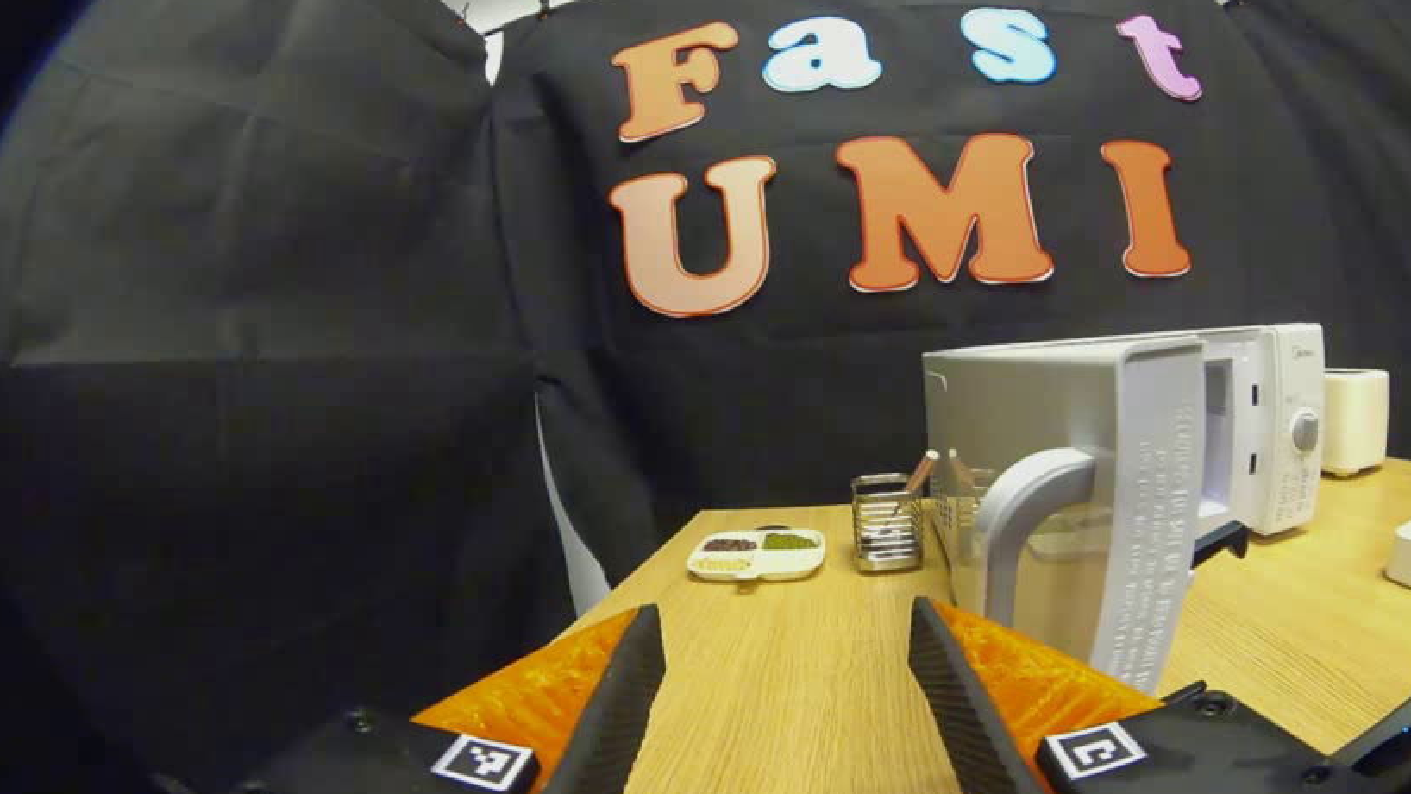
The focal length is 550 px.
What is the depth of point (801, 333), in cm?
94.9
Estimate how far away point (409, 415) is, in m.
0.673
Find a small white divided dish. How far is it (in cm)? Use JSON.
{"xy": [718, 565], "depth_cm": 58.3}
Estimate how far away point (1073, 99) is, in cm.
83.4
